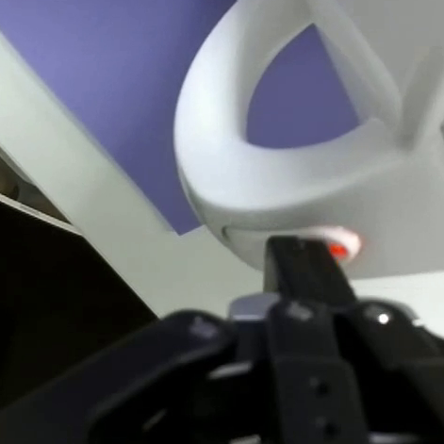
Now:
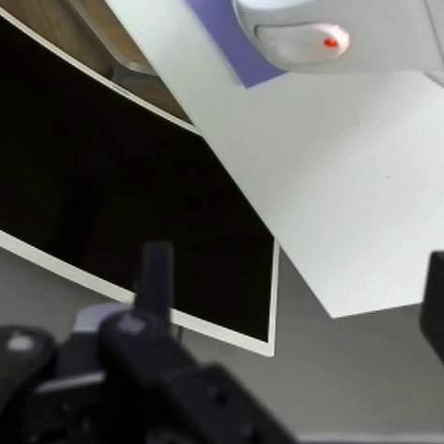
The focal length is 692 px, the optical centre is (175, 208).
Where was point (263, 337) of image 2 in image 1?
out of view
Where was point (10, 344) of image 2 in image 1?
on the gripper
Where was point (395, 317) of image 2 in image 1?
hidden
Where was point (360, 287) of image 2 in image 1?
hidden
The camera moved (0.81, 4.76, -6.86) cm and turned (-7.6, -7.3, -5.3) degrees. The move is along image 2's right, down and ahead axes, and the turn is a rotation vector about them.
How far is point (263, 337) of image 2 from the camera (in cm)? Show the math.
Match in image 1: out of view, so can't triangulate
Depth by eye ~ 115.3 cm
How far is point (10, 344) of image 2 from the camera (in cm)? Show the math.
Match in image 1: it moves with the camera, so can't triangulate
Depth by eye ~ 11.2 cm
